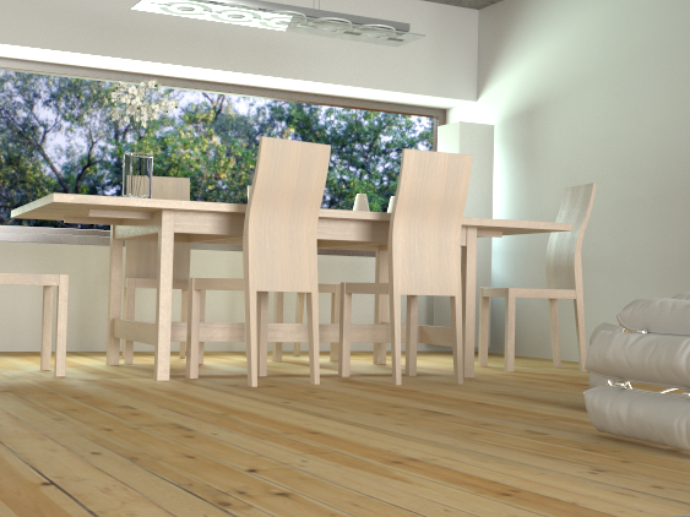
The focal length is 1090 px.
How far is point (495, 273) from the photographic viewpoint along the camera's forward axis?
24.7 feet

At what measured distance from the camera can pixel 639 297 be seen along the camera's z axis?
6.29 m

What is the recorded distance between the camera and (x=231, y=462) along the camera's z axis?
2448 mm

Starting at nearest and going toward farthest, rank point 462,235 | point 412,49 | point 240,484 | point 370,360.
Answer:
1. point 240,484
2. point 462,235
3. point 370,360
4. point 412,49

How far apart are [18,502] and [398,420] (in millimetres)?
1610

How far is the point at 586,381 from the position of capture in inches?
203

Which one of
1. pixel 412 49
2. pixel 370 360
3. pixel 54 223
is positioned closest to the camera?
pixel 370 360

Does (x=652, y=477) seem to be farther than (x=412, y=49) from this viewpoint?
No

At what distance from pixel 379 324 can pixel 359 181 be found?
204 centimetres

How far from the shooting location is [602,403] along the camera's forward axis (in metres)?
3.02

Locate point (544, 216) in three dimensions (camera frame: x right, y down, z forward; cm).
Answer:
(129, -27, 708)

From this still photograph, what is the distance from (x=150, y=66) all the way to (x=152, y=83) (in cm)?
198

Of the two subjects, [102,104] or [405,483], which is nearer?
[405,483]

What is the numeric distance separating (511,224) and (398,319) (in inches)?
33.1

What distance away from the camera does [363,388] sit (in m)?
4.43

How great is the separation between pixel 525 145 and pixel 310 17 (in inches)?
95.6

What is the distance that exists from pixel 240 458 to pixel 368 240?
2.56 metres

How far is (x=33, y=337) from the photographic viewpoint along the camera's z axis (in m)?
6.32

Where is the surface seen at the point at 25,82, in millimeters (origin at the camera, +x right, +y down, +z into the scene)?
(-2001, -1100, 6741)

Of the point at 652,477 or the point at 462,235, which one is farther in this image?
the point at 462,235

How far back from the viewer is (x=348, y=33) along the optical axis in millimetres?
5615

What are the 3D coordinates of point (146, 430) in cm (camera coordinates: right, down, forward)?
(-54, 47, 295)

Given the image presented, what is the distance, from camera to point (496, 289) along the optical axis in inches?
231
